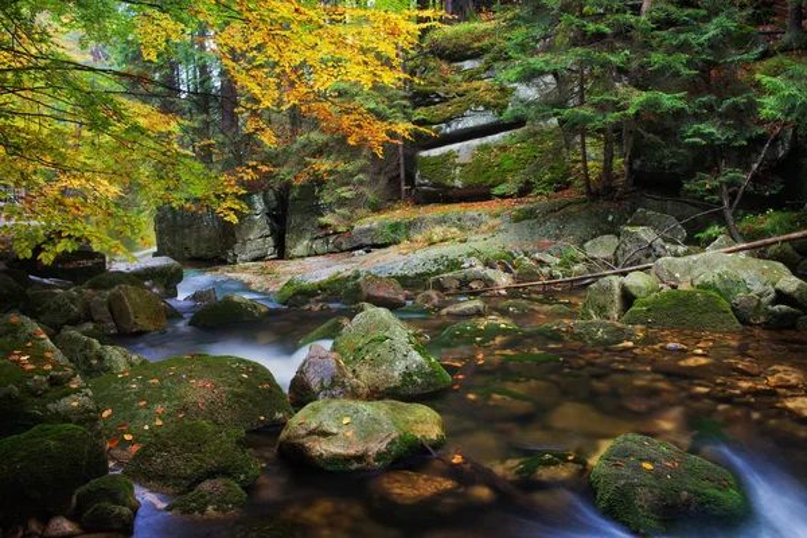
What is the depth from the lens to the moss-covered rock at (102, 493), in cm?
286.3
